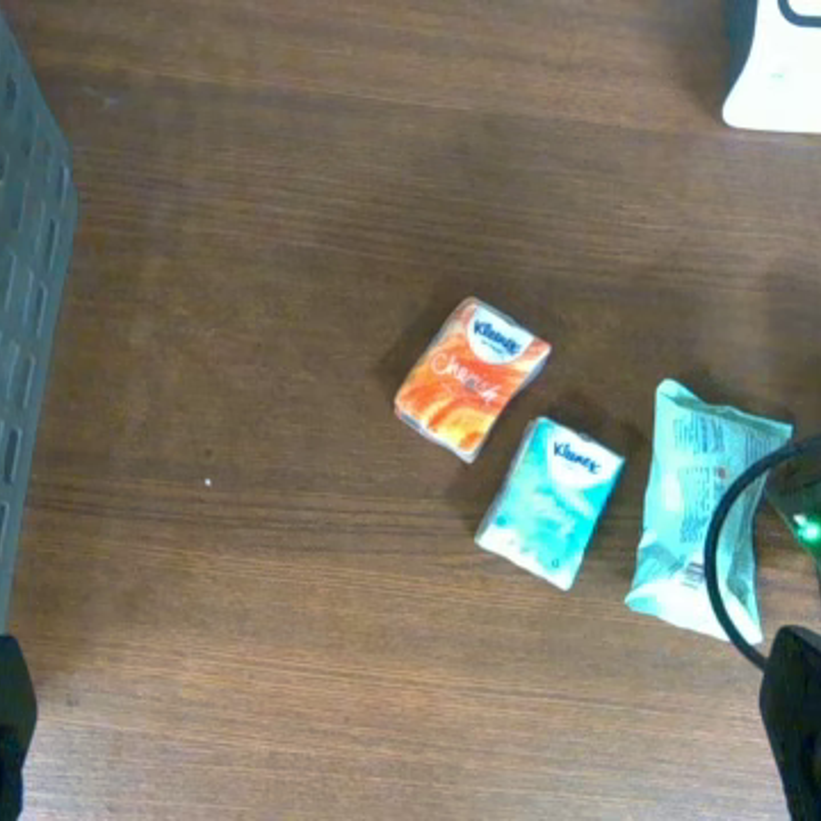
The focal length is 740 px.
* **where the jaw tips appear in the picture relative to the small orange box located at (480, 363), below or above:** Below
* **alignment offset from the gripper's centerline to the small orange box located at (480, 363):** Right 4.0 centimeters / down 7.9 centimeters
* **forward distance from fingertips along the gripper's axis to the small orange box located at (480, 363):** 29.6 centimeters
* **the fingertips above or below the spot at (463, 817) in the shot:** Above
